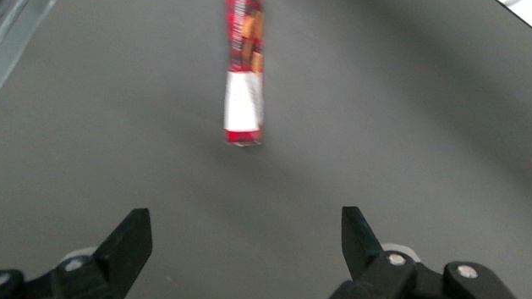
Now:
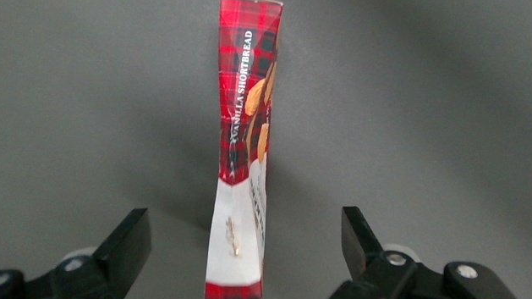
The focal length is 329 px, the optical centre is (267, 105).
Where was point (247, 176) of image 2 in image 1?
[246, 74]
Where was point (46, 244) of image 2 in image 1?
[126, 141]
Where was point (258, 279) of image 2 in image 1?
[256, 132]
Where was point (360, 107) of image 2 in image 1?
[321, 43]
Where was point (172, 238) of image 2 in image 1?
[203, 135]
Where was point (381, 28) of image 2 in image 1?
out of view
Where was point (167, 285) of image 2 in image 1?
[202, 166]
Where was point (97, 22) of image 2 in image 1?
out of view
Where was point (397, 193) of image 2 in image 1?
[349, 100]
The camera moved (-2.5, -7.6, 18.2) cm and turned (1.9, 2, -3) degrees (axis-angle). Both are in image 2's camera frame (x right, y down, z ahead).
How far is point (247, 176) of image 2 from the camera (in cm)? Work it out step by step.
Match in image 1: (246, 74)
Lens distortion: small
With the camera's turn undone = (246, 74) rotated by (-1.9, -2, 3) degrees = (236, 84)
Shift in y = 84 - 176 = -92 px
Pixels from centre = 84 - 105 = -21 px
Depth = (focal length × move down - pixels from centre × move ahead) / shift = (329 × (-7.6) - (-21) × 18.2) / (-92) = (-2500.4 - (-382.2)) / (-92) = -2118.2 / (-92) = 23.0 cm
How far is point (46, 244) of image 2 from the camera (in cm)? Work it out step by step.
Match in image 1: (126, 141)
Lens distortion: small
With the camera's turn undone = (126, 141) rotated by (-1.9, -2, 3) degrees = (110, 145)
Shift in y = 145 - 244 = -99 px
Pixels from centre = 145 - 105 = 40 px
Depth = (focal length × move down - pixels from centre × move ahead) / shift = (329 × (-7.6) - 40 × 18.2) / (-99) = (-2500.4 - 728) / (-99) = -3228.4 / (-99) = 32.6 cm
